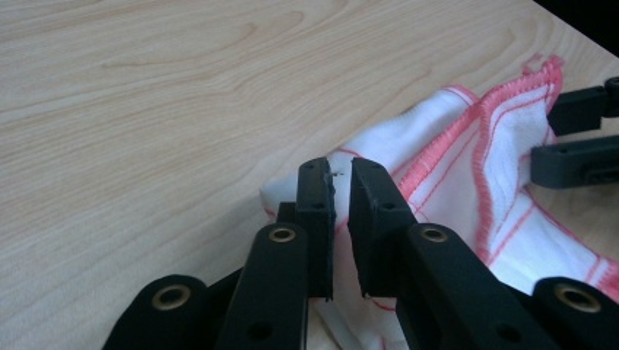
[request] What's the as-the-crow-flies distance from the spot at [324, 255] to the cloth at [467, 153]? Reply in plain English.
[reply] It's about 10.6 centimetres.
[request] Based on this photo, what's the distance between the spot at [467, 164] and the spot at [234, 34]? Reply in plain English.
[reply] Best guess: 16.3 centimetres.
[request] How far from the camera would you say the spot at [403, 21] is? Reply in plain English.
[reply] 26.3 centimetres.
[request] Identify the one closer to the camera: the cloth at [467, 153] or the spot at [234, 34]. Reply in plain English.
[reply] The cloth at [467, 153] is closer.
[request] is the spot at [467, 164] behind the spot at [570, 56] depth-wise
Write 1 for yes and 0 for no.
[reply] 0
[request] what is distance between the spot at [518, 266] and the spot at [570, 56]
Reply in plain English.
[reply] I'd say 25.9 centimetres.
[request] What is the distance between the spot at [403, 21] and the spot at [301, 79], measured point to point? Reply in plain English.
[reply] Close to 12.6 centimetres.
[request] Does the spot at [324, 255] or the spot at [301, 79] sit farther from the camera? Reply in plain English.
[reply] That's the spot at [301, 79].
